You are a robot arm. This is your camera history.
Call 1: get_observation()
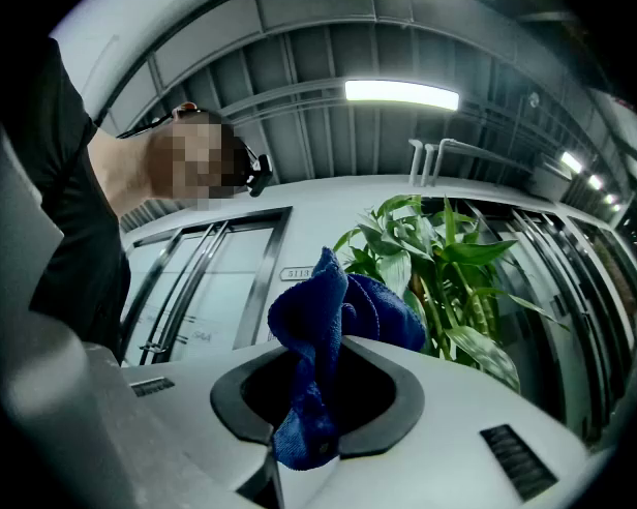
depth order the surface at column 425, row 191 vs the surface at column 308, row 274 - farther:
the surface at column 425, row 191
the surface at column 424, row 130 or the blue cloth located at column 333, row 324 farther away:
the surface at column 424, row 130
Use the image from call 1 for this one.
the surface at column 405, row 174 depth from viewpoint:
6.0 feet
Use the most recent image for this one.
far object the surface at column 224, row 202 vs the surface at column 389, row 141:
the surface at column 224, row 202
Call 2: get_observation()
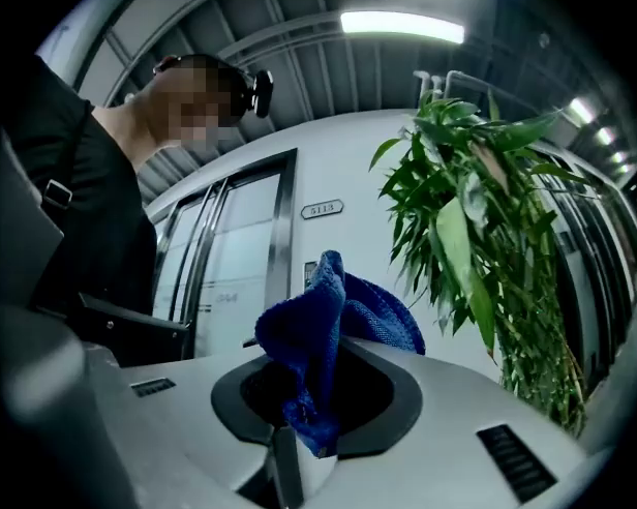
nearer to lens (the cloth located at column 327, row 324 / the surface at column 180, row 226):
the cloth located at column 327, row 324
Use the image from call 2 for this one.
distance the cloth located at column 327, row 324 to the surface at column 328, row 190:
3.4 feet
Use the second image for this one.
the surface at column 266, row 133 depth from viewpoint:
5.8 feet
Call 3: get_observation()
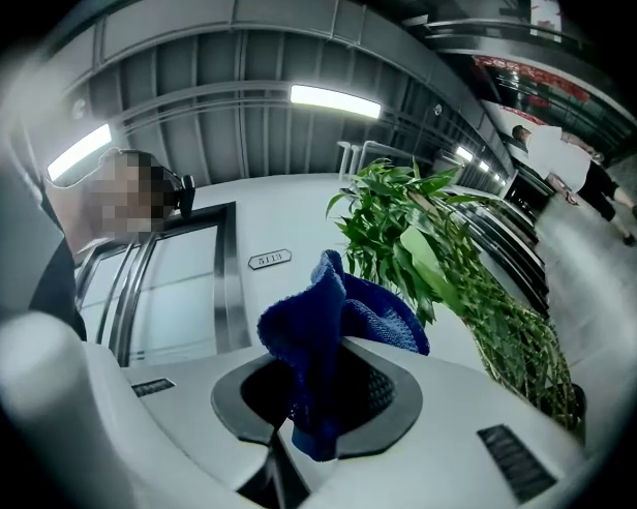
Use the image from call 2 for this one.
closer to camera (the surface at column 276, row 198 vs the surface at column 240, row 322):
the surface at column 240, row 322
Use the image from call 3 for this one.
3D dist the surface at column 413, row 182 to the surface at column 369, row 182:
0.5 feet
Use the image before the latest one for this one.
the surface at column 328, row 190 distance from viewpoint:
3.3 feet
